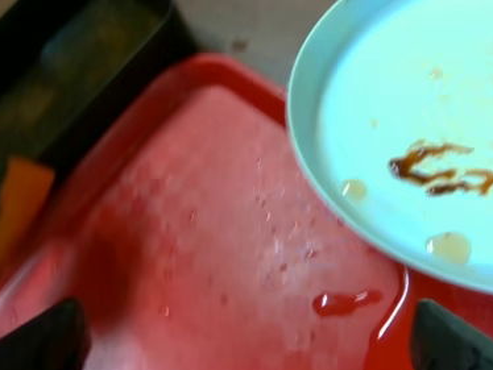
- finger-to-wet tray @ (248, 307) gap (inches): 4
